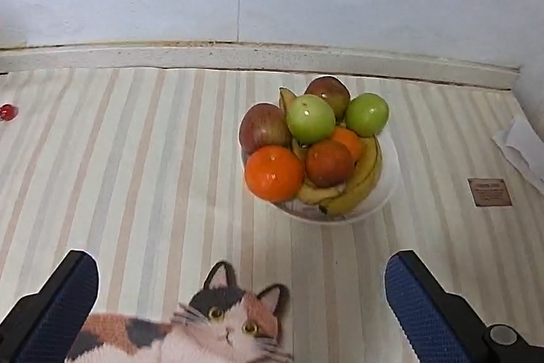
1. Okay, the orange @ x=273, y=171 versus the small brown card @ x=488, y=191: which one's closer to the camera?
orange
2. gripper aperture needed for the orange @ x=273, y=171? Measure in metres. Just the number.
0.066
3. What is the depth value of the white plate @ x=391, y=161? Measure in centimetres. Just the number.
48.4
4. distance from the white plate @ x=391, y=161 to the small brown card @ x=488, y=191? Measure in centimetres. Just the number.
17.6
